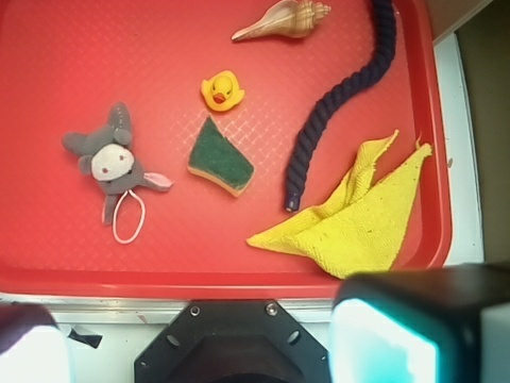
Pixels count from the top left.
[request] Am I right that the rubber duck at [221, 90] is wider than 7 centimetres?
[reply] no
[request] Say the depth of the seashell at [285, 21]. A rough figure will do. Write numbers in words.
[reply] thirty centimetres
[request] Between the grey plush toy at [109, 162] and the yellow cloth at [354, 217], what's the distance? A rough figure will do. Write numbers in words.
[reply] nineteen centimetres
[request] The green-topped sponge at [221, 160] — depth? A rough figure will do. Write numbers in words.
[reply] twenty-seven centimetres
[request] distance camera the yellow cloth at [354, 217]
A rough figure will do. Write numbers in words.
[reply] twenty-seven centimetres
